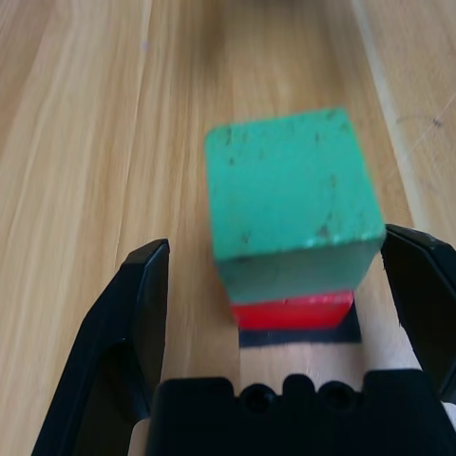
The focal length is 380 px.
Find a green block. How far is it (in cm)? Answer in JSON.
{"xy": [290, 196], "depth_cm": 9.0}
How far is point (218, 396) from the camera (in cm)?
6.1
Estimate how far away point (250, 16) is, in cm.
24.8
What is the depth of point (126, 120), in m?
0.218
